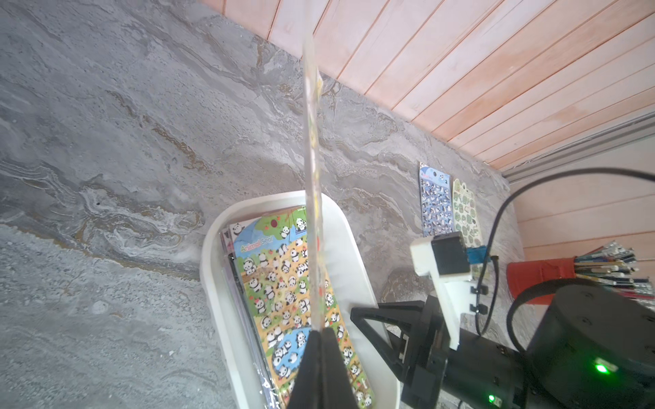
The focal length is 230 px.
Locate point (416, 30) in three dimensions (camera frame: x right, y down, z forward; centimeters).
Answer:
(15.3, -27.1, 37.2)

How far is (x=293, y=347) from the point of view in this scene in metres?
0.221

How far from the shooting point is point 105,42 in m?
0.251

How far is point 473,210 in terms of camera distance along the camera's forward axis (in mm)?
520

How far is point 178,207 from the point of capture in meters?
0.244

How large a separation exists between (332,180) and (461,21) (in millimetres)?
312

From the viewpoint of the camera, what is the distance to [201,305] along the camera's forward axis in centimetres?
23.1

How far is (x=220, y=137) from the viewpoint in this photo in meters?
0.284

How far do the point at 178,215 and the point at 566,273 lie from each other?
2.165 ft

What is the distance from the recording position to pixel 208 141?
0.276 m

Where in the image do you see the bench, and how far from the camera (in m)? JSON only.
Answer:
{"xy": [106, 141], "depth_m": 0.228}

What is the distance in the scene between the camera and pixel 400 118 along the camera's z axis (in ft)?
1.577

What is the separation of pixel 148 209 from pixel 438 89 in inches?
20.63

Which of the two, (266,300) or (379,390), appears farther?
(379,390)

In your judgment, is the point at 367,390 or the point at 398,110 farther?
the point at 398,110

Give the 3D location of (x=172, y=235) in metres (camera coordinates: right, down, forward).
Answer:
(-0.153, 0.026, 0.235)

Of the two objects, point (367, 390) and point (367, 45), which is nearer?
point (367, 390)

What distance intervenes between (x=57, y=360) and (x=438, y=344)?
312 millimetres
